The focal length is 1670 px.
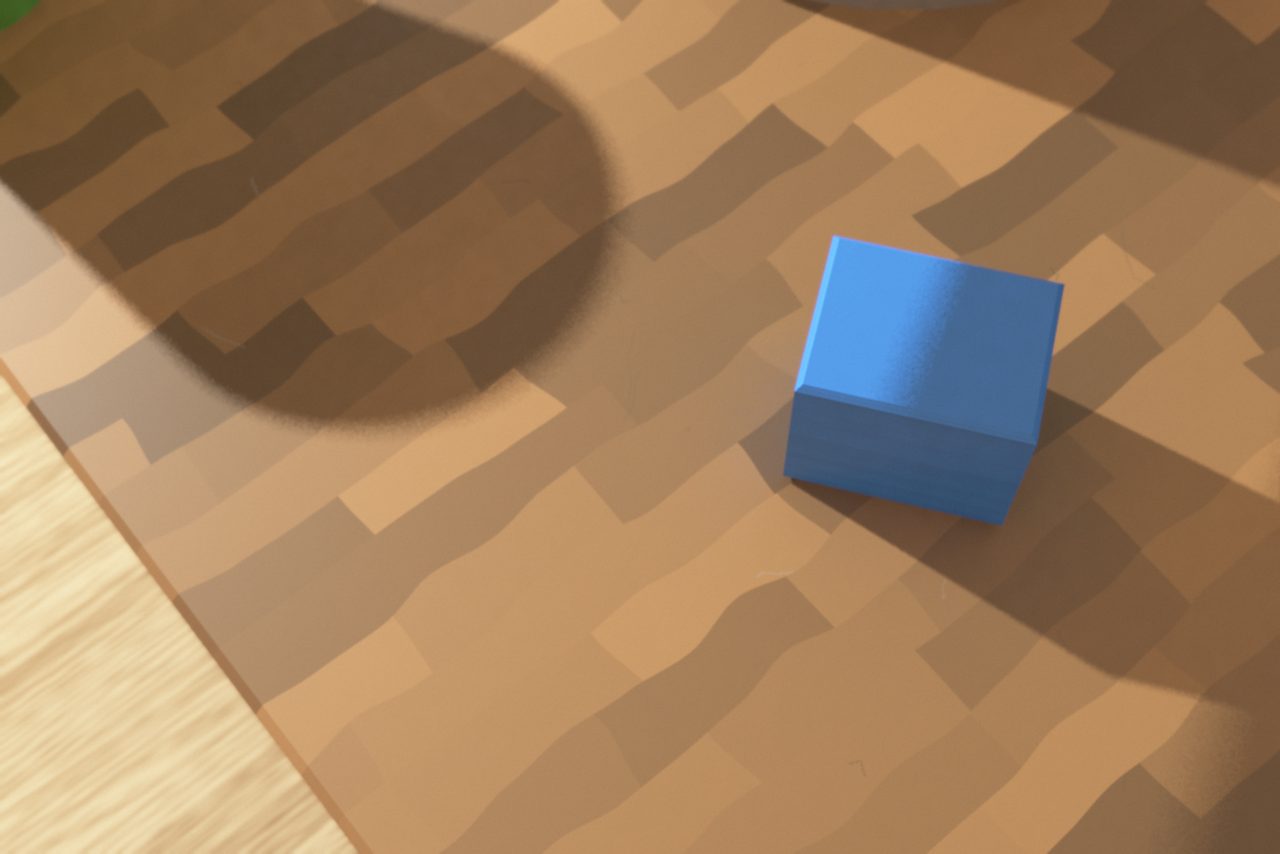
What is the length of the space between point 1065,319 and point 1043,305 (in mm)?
44

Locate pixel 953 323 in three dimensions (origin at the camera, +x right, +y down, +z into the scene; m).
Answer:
(0.057, -0.019, 0.303)

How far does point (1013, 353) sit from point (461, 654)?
0.381ft

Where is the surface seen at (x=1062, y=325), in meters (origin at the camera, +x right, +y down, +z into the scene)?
(0.087, -0.021, 0.345)

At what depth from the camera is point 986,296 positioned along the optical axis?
0.305 m

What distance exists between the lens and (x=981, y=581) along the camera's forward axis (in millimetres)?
319

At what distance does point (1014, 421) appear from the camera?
293 mm

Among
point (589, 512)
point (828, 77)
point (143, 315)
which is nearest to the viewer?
point (589, 512)

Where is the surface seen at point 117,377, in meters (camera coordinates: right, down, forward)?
(-0.108, -0.010, 0.343)

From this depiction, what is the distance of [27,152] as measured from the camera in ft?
1.213

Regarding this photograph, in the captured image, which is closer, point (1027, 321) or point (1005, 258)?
point (1027, 321)

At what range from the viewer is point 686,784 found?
0.991 feet

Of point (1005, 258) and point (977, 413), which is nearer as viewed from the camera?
point (977, 413)

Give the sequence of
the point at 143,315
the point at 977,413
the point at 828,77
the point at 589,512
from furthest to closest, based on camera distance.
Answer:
the point at 828,77, the point at 143,315, the point at 589,512, the point at 977,413

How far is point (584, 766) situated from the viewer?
304mm

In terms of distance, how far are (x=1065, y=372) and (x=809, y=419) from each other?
0.066 metres

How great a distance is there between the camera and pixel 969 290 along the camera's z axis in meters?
0.306

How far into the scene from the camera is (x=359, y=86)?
1.236 ft

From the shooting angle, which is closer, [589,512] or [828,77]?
[589,512]

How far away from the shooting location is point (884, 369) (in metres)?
0.298

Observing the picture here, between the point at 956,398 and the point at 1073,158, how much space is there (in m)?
0.096

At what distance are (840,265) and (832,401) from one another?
0.091 ft

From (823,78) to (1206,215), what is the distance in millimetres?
89
